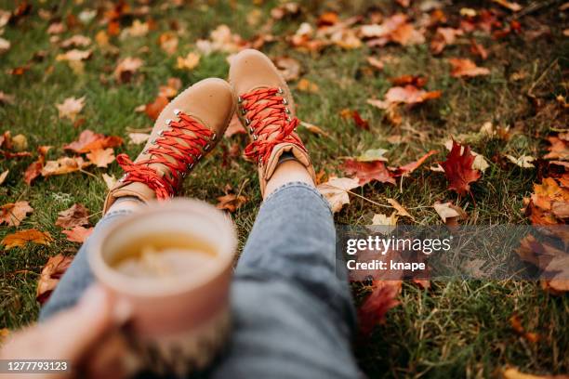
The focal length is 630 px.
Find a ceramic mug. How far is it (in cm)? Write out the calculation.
Position in the image: (175, 292)
Opposite edges: (160, 202), (184, 373)
Apparent span = sqrt((184 - 160)^2 + (373 - 202)^2) = 173 px
Real span ≈ 11.2 cm
Distance from the camera = focal length * real span / apparent span = 630 * 11.2 / 173 = 40.8 cm
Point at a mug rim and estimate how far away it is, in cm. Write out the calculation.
Position in the image: (165, 285)
Opposite edges: (94, 274), (233, 231)
Apparent span = sqrt((233 - 94)^2 + (274 - 231)^2) = 145 px
Real span ≈ 9.1 cm
Distance from the camera = focal length * real span / apparent span = 630 * 9.1 / 145 = 39.5 cm
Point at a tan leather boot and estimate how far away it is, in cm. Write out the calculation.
Position in the image: (267, 114)
Opposite edges: (246, 51), (313, 179)
Apparent span = sqrt((313 - 246)^2 + (179 - 51)^2) = 144 px
Real span ≈ 18.2 cm
Distance from the camera = focal length * real span / apparent span = 630 * 18.2 / 144 = 79.6 cm
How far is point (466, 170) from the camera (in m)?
0.692
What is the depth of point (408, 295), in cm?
59.7
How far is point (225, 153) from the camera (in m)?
0.807
